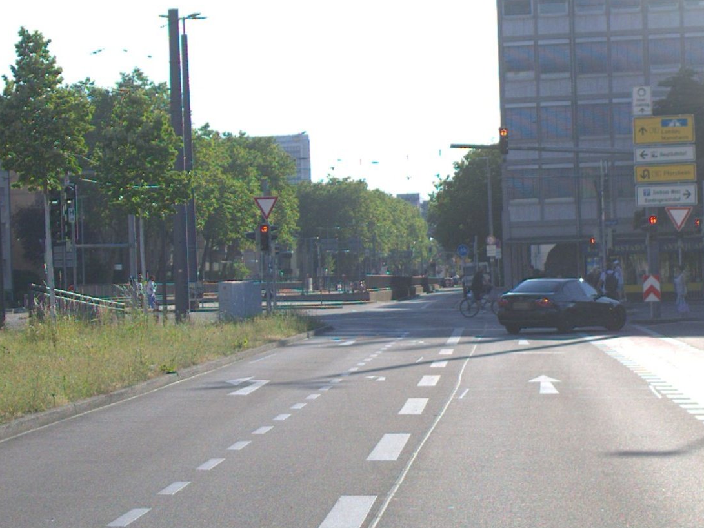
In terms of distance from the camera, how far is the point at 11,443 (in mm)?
20143

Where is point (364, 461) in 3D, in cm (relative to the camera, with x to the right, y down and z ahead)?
(10, 163, 1833)

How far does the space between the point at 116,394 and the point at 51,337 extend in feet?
37.7

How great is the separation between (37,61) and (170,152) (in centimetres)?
1001

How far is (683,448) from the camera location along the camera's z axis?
64.2 ft

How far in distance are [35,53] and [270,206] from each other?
2992 cm

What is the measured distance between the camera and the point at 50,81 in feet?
125

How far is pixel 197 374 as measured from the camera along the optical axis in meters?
32.3

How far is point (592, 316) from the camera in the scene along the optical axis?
185 ft

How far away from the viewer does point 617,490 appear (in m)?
15.9

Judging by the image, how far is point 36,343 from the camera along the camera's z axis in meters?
35.3

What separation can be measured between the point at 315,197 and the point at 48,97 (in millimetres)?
29501

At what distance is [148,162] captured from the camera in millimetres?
48023

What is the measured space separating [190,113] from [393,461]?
3109 centimetres

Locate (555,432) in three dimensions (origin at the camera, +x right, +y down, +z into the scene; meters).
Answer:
(1.99, 1.63, 21.60)

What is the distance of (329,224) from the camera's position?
223ft

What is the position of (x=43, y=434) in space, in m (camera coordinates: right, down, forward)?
(-3.00, 1.65, 21.43)
